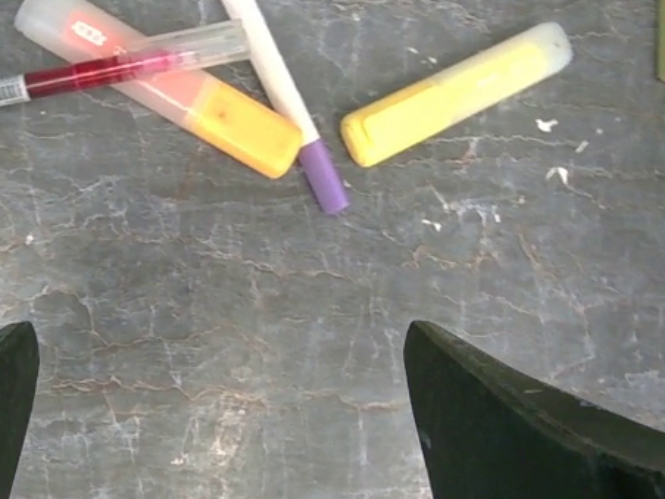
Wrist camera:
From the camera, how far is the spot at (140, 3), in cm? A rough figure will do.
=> Depth: 25 centimeters.
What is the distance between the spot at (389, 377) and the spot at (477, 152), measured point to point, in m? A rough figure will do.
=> Roughly 0.11 meters in a straight line.
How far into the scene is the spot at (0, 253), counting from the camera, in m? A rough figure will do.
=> Somewhere near 0.23 meters.
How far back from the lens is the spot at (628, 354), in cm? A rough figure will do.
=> It's roughly 34 centimeters from the lens.
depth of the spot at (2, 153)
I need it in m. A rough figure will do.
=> Somewhere near 0.23 meters.
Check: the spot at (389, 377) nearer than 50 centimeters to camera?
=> Yes.
